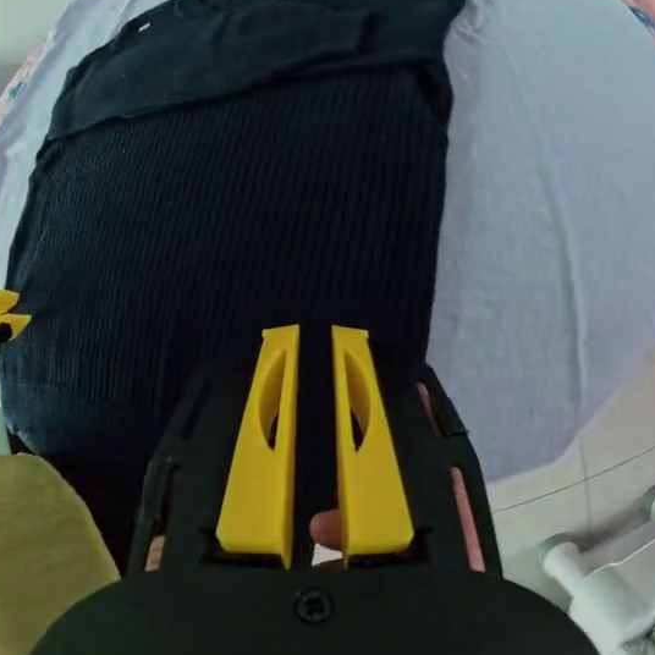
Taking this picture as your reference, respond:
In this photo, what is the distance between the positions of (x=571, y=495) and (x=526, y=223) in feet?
3.851

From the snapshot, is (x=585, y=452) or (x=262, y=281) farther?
(x=585, y=452)

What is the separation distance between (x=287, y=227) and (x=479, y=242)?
175 mm

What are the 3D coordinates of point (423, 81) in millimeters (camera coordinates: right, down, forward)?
(101, -260, 299)

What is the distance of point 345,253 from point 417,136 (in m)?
0.138

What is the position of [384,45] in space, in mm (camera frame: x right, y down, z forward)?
(65, -317, 306)

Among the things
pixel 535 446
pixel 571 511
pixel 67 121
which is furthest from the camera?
pixel 571 511

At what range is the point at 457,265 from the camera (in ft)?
0.935

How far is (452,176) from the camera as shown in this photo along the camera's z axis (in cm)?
29.5

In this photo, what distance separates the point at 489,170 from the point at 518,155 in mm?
40

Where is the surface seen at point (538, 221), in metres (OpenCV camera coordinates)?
(0.198, -0.101, 0.277)

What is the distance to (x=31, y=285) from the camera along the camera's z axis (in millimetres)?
365

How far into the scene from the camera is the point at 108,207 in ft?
1.158

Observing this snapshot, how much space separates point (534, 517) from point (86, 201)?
1.445 m

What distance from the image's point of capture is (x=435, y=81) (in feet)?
0.961

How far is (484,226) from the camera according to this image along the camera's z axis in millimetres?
285

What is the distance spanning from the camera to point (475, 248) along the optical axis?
0.284m

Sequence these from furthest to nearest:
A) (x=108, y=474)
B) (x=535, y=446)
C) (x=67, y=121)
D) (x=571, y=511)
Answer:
(x=571, y=511) → (x=67, y=121) → (x=108, y=474) → (x=535, y=446)

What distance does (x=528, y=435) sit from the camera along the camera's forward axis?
257 mm

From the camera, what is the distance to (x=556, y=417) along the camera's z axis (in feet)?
0.834

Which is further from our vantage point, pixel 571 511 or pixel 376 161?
pixel 571 511

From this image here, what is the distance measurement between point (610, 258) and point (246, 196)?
1.188 feet
